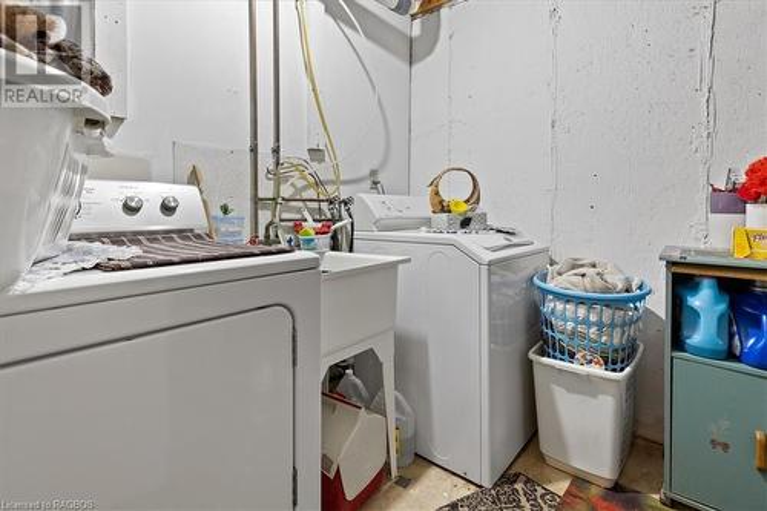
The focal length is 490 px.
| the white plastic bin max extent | 2.1 feet |
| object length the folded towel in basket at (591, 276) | 1.2 feet |
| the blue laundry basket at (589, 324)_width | 1.3 feet |
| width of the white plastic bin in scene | 1.3 feet |
